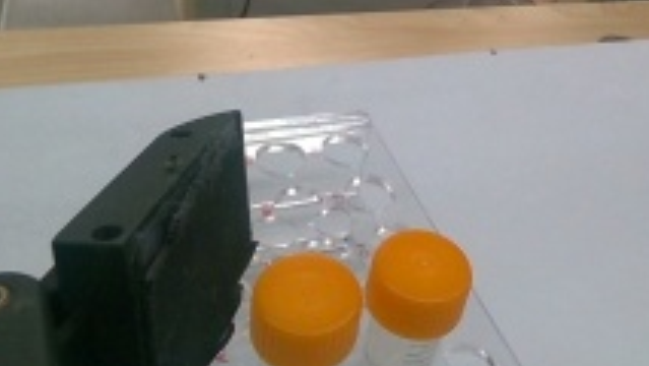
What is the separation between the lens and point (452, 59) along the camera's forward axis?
17.24 inches

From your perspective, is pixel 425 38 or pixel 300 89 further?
pixel 425 38

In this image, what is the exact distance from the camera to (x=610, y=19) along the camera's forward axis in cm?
55.6

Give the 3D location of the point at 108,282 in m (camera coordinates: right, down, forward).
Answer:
(-0.021, 0.010, 0.070)

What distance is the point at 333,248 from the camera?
0.207m

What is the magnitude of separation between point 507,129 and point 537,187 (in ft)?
0.167

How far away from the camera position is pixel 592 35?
1.730ft

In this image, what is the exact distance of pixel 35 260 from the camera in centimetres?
28.5

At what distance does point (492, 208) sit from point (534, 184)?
0.117ft

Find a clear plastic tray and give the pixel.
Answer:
(300, 150)

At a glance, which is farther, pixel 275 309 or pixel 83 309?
pixel 275 309

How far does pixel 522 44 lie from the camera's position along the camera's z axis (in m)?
0.504

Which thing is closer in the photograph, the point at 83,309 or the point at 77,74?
the point at 83,309

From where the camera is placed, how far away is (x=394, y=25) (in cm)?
50.4

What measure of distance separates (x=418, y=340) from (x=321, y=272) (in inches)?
0.95

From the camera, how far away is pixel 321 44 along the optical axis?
18.57 inches

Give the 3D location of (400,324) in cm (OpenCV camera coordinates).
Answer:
(1.5, 2.8, 13.2)

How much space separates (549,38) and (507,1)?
66.93 inches
